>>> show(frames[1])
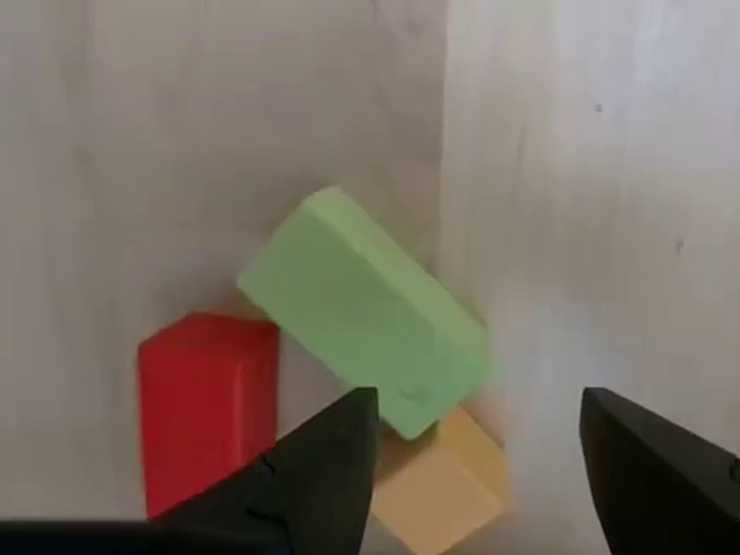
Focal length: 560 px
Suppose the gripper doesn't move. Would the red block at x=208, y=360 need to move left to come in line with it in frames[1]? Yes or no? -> No.
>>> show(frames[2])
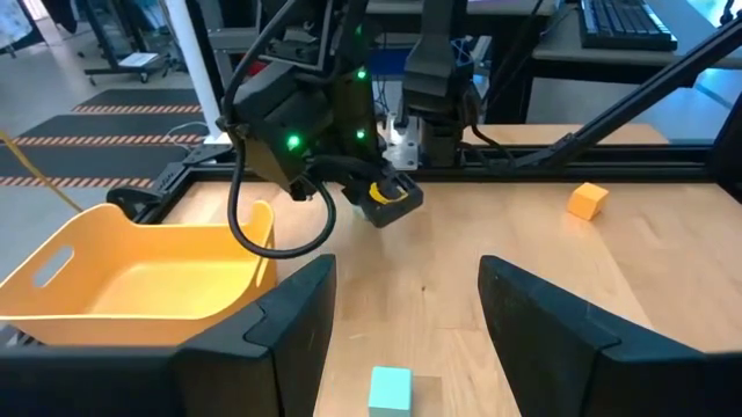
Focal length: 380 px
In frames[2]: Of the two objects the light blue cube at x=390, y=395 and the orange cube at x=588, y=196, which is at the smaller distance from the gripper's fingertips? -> light blue cube
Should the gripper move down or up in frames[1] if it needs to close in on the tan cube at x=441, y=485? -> down
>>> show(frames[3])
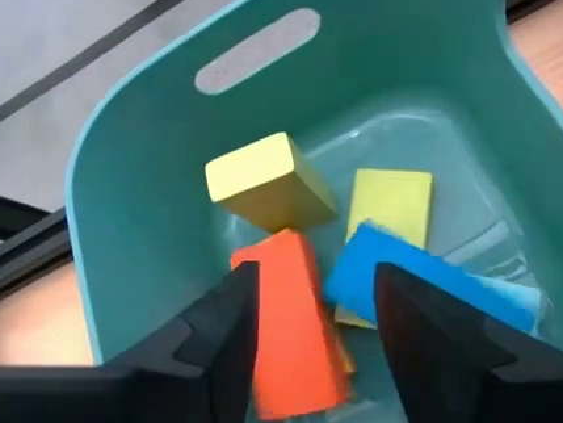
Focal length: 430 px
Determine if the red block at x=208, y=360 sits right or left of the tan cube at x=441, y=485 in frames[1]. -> left
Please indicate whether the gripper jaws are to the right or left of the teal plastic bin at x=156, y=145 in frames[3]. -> right
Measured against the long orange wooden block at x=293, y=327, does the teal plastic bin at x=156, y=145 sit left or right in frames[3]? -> left
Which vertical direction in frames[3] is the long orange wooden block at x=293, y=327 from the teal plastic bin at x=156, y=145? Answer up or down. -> down
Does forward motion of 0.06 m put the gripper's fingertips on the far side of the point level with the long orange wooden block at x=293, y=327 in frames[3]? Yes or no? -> Yes.
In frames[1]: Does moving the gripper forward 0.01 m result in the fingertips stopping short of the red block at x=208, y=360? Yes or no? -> Yes.
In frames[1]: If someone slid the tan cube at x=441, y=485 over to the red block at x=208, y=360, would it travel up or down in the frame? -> up
